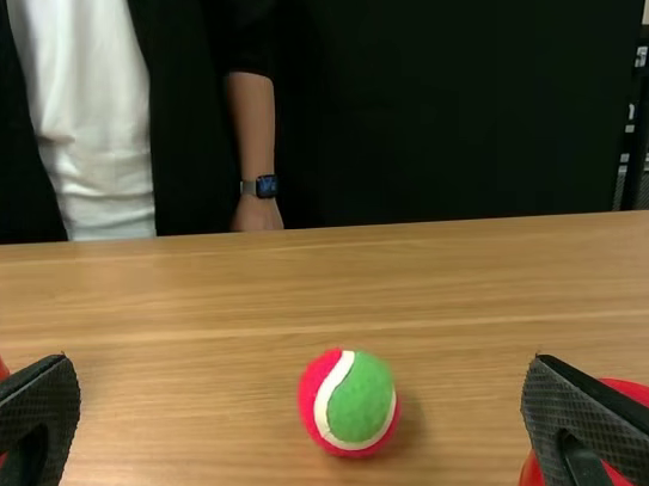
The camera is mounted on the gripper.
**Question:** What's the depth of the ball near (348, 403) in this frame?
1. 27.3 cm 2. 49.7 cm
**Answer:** 1

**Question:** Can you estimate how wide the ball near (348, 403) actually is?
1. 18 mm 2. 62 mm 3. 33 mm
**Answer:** 2

